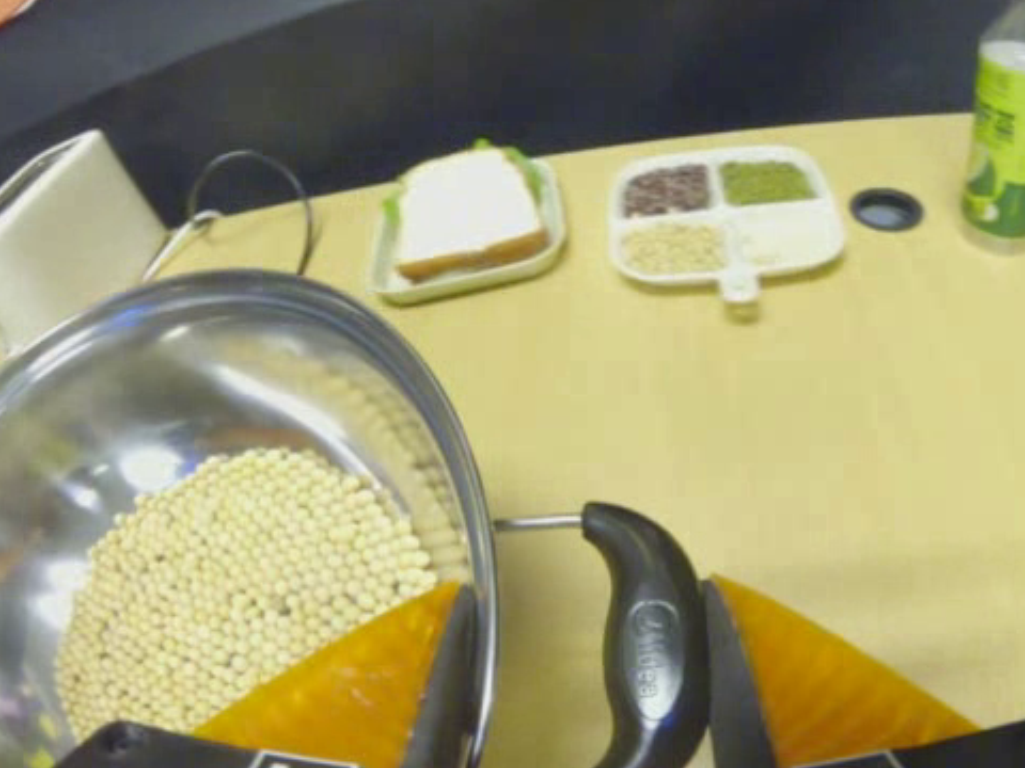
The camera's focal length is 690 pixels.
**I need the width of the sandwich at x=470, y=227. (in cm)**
roughly 11.3 centimeters

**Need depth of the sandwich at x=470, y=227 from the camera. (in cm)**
roughly 50.2 centimeters

